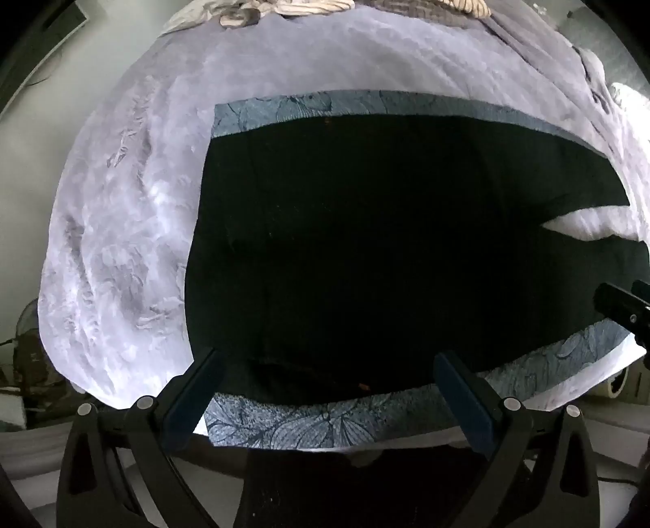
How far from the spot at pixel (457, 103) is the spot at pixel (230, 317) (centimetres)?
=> Approximately 35.4 centimetres.
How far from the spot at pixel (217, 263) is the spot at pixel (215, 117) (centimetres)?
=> Approximately 17.3 centimetres.
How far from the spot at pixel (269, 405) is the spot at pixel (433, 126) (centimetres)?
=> Approximately 31.5 centimetres.
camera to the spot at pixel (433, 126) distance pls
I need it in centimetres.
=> Roughly 22.3 centimetres from the viewpoint.
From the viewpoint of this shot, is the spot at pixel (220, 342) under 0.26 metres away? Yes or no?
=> Yes.
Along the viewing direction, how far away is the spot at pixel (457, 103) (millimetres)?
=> About 229 millimetres from the camera.
